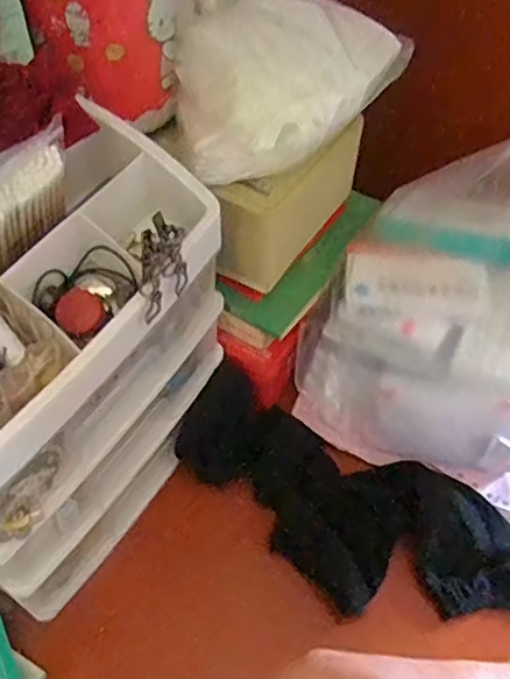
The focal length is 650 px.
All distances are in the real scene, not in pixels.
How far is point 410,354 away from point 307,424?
3.95 inches

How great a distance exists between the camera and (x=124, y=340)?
0.359 metres

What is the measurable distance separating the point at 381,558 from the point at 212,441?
15.7 cm

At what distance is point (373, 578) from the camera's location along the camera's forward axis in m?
0.500

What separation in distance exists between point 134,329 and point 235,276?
161 mm

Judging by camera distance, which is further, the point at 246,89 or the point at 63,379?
the point at 246,89

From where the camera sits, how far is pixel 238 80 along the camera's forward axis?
409 mm

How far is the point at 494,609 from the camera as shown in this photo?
48.4 cm

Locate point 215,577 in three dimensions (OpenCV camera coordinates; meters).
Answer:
(-0.031, 0.185, 0.513)

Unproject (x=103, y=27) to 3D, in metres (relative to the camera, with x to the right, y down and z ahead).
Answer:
(-0.093, -0.191, 0.392)

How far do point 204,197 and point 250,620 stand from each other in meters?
0.317

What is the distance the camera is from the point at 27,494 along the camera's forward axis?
0.354 m

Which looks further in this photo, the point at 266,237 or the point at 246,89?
the point at 266,237

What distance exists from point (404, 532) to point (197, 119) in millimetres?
341

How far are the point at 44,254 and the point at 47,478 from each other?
127 millimetres

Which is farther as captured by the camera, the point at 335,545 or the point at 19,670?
the point at 335,545

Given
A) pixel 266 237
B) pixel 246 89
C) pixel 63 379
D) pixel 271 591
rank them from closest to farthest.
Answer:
pixel 63 379 < pixel 246 89 < pixel 266 237 < pixel 271 591

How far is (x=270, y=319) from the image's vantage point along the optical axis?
0.514m

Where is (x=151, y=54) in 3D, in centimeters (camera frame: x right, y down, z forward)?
(-6.7, -18.6, 42.0)

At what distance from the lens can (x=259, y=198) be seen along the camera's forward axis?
0.443 m

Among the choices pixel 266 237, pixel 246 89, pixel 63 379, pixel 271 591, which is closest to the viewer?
pixel 63 379

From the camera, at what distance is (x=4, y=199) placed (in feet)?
1.096

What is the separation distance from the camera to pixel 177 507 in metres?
0.530
